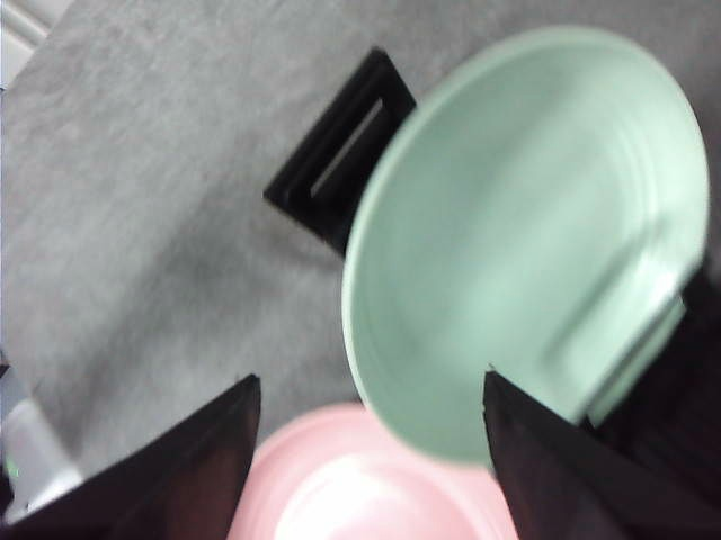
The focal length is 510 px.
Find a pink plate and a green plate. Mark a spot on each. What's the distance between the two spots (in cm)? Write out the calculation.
Pink plate: at (361, 485), depth ≈ 32.8 cm
Green plate: at (530, 225), depth ≈ 24.8 cm
Difference in the image plane ≈ 18.1 cm
Depth difference = 32.8 − 24.8 = 8.0 cm
Straight-line distance = √(difference in the image plane² + depth difference²) = √(18.1² + 8.0²) = 19.8 cm
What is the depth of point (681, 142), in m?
0.238
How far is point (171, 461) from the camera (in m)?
0.083
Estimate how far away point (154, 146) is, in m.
0.477
